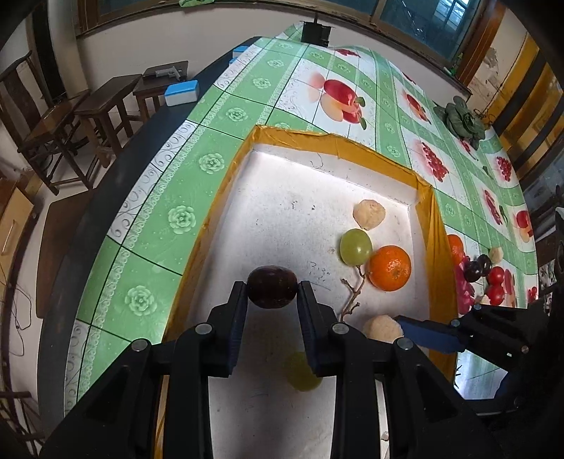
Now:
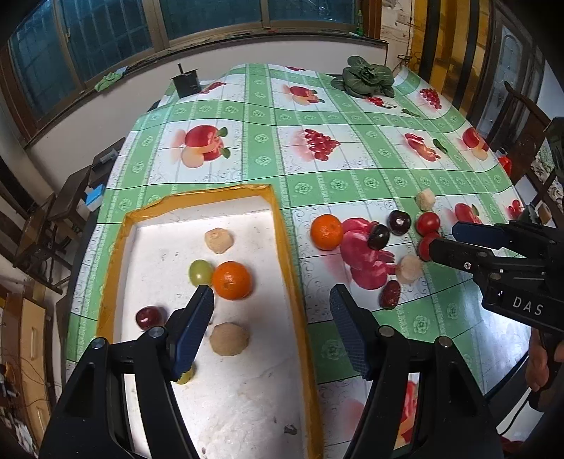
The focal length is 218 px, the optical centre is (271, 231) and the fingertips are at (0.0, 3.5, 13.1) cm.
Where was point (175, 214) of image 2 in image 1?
[322, 159]
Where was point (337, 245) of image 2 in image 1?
[455, 266]
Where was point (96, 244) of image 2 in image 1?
[178, 145]
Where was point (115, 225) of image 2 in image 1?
[215, 133]
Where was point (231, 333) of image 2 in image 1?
[392, 330]
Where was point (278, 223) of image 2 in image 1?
[434, 226]
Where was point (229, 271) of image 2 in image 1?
[399, 259]
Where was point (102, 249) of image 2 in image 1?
[187, 155]
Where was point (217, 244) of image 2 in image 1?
[374, 219]
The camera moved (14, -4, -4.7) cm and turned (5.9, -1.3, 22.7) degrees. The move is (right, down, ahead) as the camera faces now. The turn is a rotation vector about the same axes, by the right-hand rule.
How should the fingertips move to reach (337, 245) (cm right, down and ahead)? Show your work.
Match in image 1: (455, 266)
Lens distortion: too large to triangulate
Depth ≈ 22.7 cm
Right of the camera ≈ 7.2 cm
Down from the camera ≈ 1.6 cm
From the fingertips = (right, down, depth) − fingertips = (7.2, 1.6, 22.7) − (0.0, 3.5, 13.1) = (7.2, -1.9, 9.6) cm
Between the fingers? no
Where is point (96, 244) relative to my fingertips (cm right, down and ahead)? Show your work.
Match in image 1: (178, 145)
Lens distortion: too large to triangulate
Depth ≈ 22.5 cm
Right of the camera ≈ -23.8 cm
Down from the camera ≈ 1.8 cm
From the fingertips = (right, down, depth) − fingertips = (-23.8, 1.8, 22.5) − (0.0, 3.5, 13.1) = (-23.8, -1.7, 9.4) cm
Between the fingers? no
